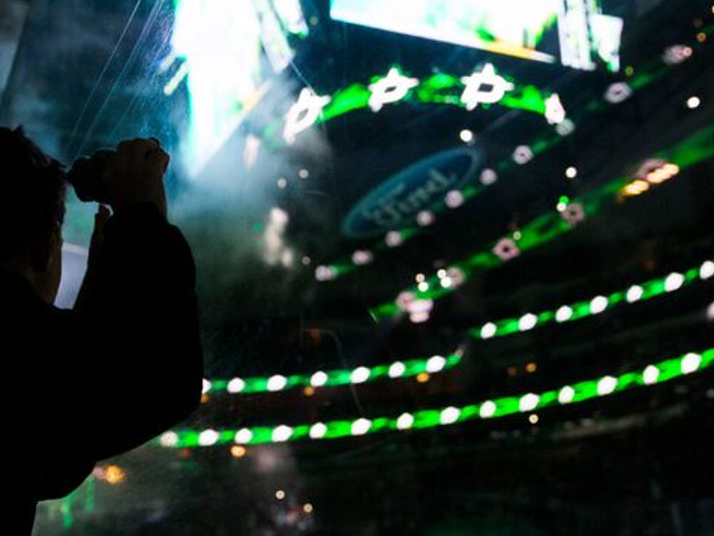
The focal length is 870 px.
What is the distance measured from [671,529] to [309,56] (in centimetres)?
1498

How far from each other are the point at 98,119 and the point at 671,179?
1740cm

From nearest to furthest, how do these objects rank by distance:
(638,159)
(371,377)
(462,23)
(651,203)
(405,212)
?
(371,377) < (462,23) < (405,212) < (638,159) < (651,203)

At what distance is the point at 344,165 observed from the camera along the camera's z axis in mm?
2969

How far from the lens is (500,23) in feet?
13.9

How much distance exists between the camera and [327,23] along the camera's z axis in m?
2.77

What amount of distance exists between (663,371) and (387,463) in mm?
6490

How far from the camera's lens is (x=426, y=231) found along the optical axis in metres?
15.4

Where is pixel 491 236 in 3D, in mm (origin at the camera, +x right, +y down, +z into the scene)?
(2923, -693, 19082)

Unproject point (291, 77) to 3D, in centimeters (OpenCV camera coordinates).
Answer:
(-20, -58, 265)

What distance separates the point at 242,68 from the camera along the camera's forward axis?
268cm

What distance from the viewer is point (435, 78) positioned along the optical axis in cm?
412

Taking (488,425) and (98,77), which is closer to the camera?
(98,77)

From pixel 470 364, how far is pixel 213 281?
19833 mm

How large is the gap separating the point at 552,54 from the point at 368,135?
4.62 feet

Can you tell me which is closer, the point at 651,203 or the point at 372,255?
the point at 372,255

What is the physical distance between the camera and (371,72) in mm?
3589

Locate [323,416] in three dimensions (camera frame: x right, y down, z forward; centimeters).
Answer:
(-12, 52, 308)

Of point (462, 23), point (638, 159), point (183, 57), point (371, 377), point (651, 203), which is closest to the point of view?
point (183, 57)

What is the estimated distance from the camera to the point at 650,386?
20.4 m

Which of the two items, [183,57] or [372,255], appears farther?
[372,255]

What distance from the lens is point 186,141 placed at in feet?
8.29

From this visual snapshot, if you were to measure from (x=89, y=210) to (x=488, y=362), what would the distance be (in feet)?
66.0
